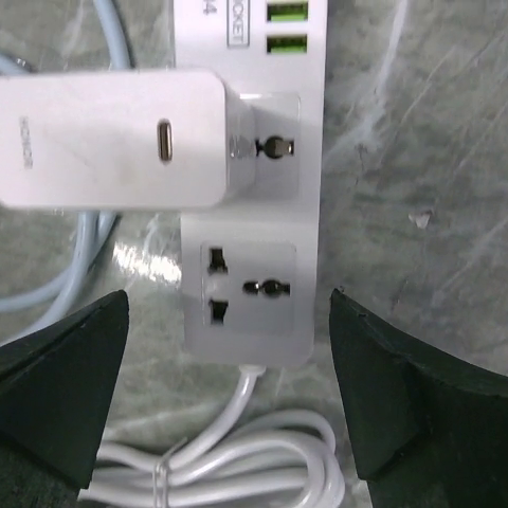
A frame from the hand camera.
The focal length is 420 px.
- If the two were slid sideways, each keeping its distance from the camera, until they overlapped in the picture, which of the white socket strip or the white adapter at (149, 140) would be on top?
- the white adapter
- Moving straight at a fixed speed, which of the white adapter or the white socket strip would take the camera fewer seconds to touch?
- the white adapter
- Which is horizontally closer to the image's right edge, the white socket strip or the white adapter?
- the white socket strip
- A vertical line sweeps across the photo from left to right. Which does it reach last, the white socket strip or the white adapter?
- the white socket strip
